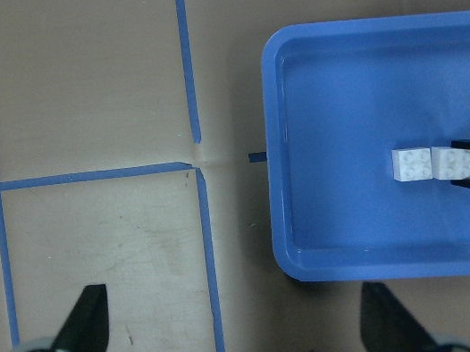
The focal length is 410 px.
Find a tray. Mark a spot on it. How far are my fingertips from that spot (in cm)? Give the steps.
Where the fingertips would meet: at (236, 287), depth ≈ 16.0 cm
Tray: at (282, 192), depth ≈ 43.0 cm
Ahead = object depth − fingertip depth = 43.0 − 16.0 = 27.0 cm
Right of the fingertips ≈ 6.8 cm
Down from the fingertips ≈ -0.1 cm
Distance = √(ahead² + right² + down²) = √(27.0² + 6.8² + (-0.1)²) = 27.8 cm
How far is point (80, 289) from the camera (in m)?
0.483
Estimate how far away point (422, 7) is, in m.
0.444
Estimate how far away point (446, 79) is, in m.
0.443
